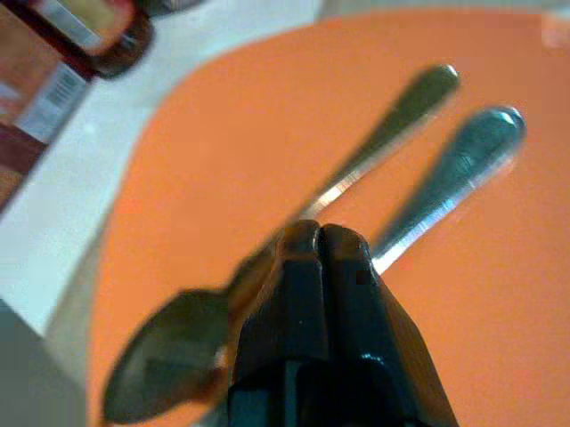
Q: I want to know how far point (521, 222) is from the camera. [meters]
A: 0.109 m
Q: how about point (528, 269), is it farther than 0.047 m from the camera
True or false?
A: True
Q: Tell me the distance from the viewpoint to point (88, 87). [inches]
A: 12.3 in
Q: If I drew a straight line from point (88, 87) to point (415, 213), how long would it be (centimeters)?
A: 30.7 cm
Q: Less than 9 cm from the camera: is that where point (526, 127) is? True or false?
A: False
